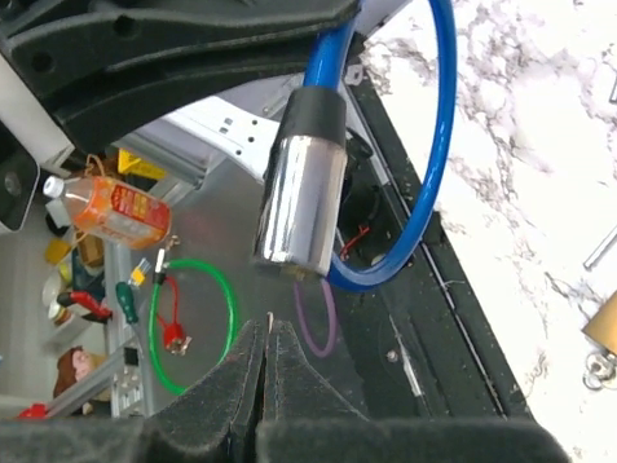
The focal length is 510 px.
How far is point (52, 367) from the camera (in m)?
2.364
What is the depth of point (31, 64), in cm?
17.7
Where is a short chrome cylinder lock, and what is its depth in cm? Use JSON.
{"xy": [307, 164], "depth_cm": 15.0}
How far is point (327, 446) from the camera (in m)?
0.033
